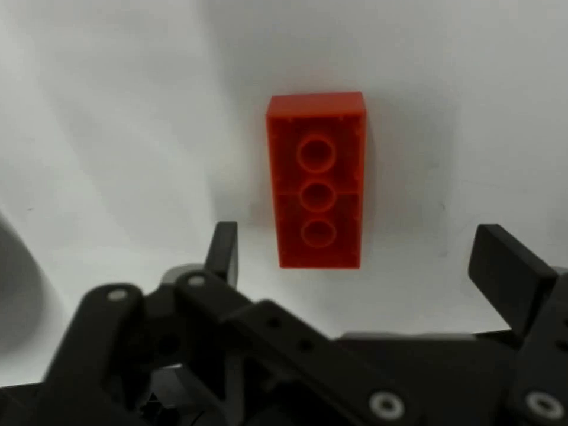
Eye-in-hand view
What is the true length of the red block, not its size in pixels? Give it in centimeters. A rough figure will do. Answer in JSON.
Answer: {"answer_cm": 7}
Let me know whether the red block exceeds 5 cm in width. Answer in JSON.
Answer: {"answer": false}
